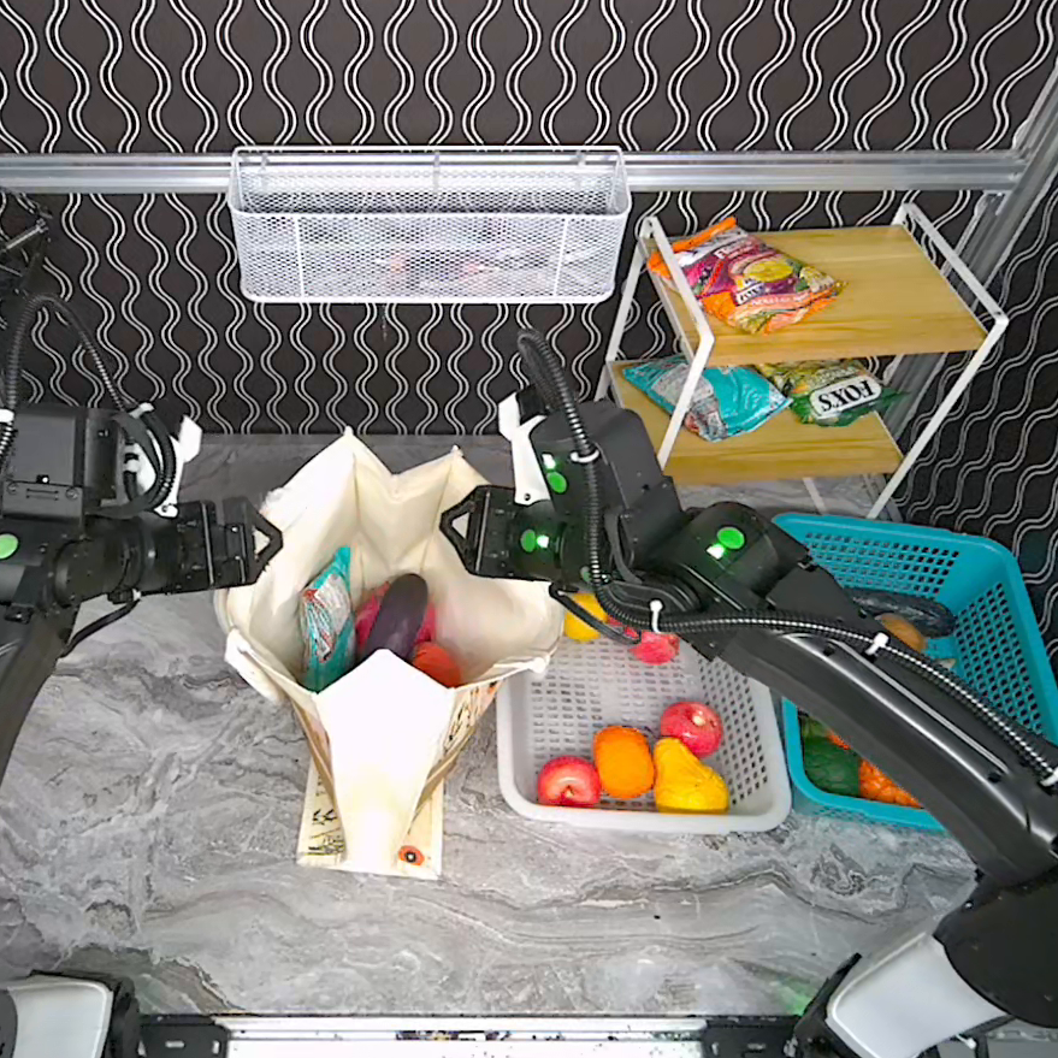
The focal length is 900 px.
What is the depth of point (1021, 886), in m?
0.44
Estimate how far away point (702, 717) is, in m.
0.91
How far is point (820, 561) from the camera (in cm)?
103.3
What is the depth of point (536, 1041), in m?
0.79
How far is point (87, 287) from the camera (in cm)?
109.0
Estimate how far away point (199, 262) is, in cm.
106.8
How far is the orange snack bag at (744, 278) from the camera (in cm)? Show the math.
True span ≈ 14.9 cm
Opposite edges: (676, 242), (812, 315)
Span in the image = √((812 − 676)² + (315 − 242)²) = 154 px
Depth = focal length × true span / span in the image = 900 × 14.9 / 154 = 87.1 cm
